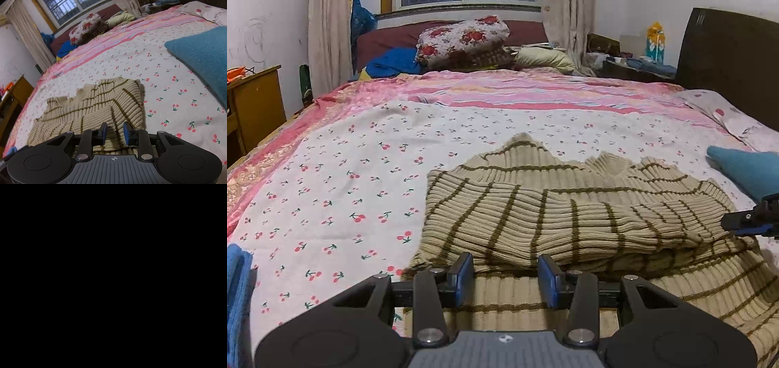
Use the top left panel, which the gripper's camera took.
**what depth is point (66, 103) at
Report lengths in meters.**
Looks like 0.292 m.

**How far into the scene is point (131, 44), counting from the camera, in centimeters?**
Somewhere near 43.7 cm.

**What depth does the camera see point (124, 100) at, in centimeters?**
The depth is 17.9 cm.

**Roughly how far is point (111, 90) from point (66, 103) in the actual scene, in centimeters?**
That's roughly 14.3 cm.

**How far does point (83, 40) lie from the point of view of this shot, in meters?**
Point (83, 40) sits about 1.441 m away.

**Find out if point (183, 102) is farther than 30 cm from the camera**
No

